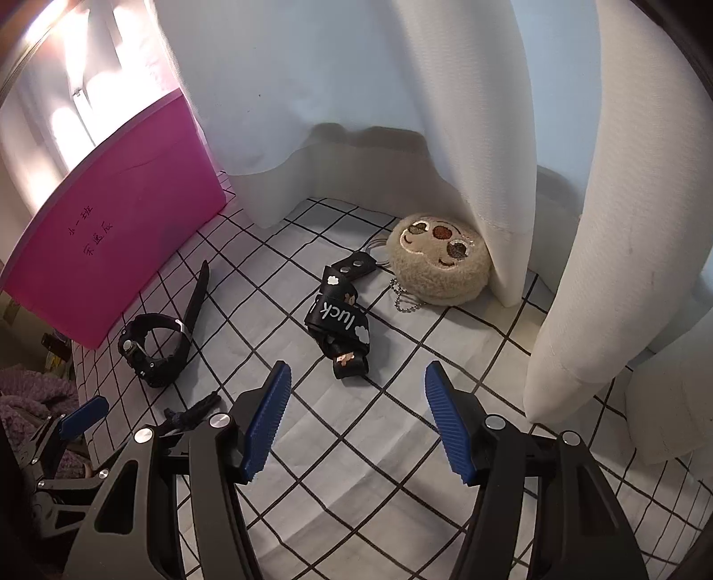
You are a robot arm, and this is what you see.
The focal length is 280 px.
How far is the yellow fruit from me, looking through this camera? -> no yellow fruit visible
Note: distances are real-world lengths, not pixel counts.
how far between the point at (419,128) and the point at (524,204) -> 10.5 centimetres
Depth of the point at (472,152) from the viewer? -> 10.8 centimetres
